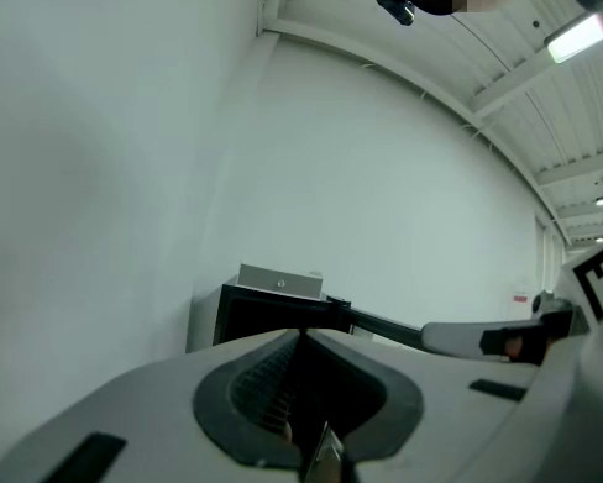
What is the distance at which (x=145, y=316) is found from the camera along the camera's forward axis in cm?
55.3

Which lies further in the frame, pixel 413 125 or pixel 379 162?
pixel 413 125

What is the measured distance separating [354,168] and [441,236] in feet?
2.596

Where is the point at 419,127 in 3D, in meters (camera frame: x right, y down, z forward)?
(0.945, -0.898, 1.201)

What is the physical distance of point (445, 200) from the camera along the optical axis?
1179mm

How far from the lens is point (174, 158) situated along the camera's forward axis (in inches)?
23.37

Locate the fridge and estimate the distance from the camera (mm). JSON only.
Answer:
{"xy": [273, 315], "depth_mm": 522}

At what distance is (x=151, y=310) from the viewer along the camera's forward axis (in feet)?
1.970

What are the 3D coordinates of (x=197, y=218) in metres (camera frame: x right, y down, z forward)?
(-0.465, -0.103, 0.760)

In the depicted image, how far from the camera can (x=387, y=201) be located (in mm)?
1043

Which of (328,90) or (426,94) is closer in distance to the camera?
(328,90)

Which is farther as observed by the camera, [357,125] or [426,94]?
[426,94]

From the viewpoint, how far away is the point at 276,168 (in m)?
0.905

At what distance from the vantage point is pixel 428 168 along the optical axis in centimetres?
116.5

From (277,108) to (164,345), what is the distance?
1361 millimetres

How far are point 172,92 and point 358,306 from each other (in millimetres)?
1223

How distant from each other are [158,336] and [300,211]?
0.878 m

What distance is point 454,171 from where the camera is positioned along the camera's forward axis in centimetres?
125.0
